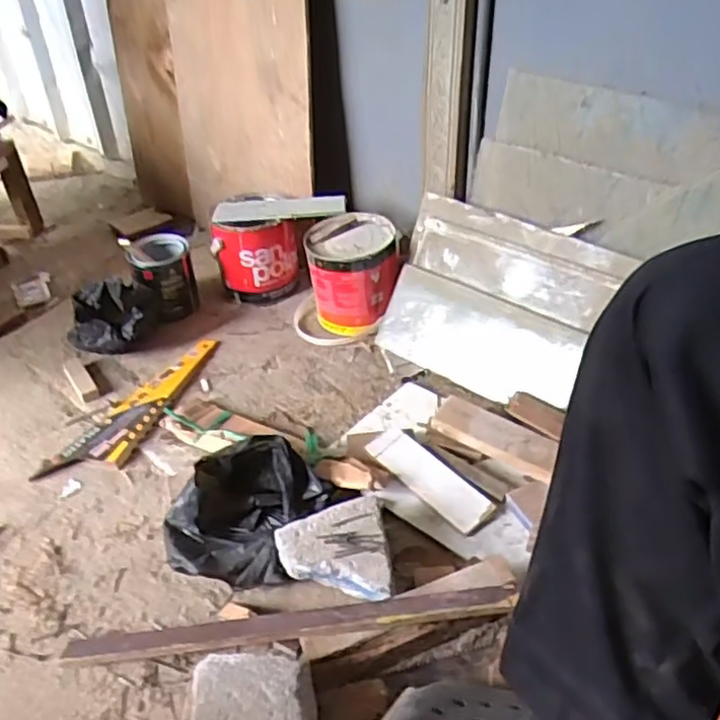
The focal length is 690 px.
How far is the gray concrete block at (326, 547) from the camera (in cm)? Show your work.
Opposite edges: (276, 547), (389, 547)
Real size ~ 12.9 cm
Apparent size = 389 - 276 = 113 px
Distance = focal length * real size / apparent size = 690 * 12.9 / 113 = 78.8 cm
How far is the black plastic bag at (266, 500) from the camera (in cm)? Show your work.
Opposite edges: (284, 438), (178, 572)
Real size ~ 21.0 cm
Apparent size = sqrt((284 - 178)**2 + (572 - 438)**2) = 171 px
Distance = focal length * real size / apparent size = 690 * 21.0 / 171 = 84.7 cm
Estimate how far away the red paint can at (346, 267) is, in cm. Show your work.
Opposite edges: (354, 211), (354, 337)
Real size ~ 21.8 cm
Apparent size = 337 - 211 = 126 px
Distance = focal length * real size / apparent size = 690 * 21.8 / 126 = 119.4 cm
